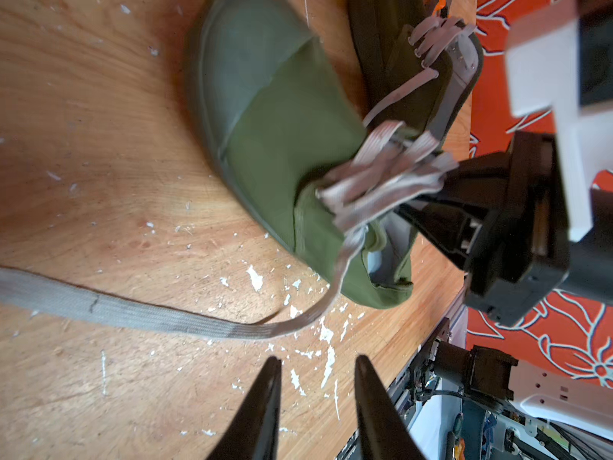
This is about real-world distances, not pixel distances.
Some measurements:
Q: Give an estimate of the distance between the point at (x=284, y=202) and the point at (x=215, y=383). A rough figure will do.
A: Around 124mm.
Q: Tell me which of the point at (x=118, y=143) and the point at (x=215, y=383) sits nearer to the lens.
A: The point at (x=118, y=143).
Q: If I'm looking through this camera, how far away is the point at (x=115, y=401)? A rough figure will do.
A: Around 139mm.
Q: Can you tell me which is farther away, the point at (x=37, y=66) or the point at (x=132, y=103)?
A: The point at (x=132, y=103).
Q: What distance separates the point at (x=167, y=310) from the camera? A rough figure will do.
A: Around 152mm.
Q: Does the point at (x=284, y=202) sit beyond the 300mm mark from the camera? Write 1 for yes and 0 for no.
A: 0
